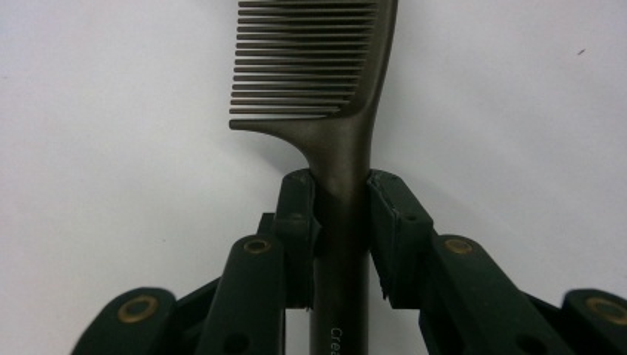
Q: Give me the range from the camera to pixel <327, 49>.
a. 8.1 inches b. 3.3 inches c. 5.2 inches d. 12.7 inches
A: b.
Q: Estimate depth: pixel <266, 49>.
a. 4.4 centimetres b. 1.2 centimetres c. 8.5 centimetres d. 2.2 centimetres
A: c.
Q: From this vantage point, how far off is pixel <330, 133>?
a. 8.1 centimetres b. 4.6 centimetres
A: a.
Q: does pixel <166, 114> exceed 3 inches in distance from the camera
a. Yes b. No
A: a.
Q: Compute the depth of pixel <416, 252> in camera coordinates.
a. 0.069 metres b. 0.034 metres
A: a.
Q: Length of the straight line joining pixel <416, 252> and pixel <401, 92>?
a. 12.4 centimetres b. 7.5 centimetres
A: b.
